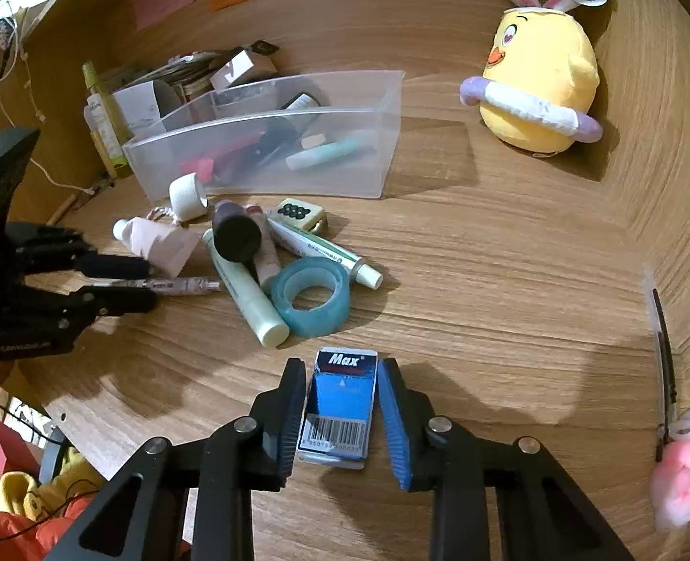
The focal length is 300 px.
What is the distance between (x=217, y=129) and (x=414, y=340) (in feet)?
0.671

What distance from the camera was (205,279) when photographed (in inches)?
6.94

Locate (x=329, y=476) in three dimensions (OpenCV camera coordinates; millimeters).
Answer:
(-6, 78, 100)

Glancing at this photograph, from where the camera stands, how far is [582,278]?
0.493 ft

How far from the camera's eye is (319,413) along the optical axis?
0.112 meters

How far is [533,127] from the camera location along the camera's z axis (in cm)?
20.8

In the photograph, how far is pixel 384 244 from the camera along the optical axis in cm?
18.5

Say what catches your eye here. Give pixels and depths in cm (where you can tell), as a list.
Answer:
- teal tape roll (313,298)
- yellow duck plush (543,85): 18.1 cm
- pale green tube (248,288): 15.1 cm
- clear plastic bin (383,133)
- pink paw clip (681,482)
- round wooden table (490,274): 16.1 cm

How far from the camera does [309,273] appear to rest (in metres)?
0.158

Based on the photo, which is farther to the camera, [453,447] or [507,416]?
[507,416]

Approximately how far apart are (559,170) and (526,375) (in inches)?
9.79

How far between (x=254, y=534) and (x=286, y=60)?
52.1 centimetres

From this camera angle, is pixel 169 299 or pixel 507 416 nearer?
pixel 507 416

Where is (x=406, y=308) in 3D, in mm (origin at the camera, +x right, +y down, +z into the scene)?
(32, 14, 151)

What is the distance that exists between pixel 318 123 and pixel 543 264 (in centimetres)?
17.2

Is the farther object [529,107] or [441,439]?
[529,107]

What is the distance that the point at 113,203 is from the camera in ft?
1.022

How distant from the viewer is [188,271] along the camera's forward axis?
0.191 m
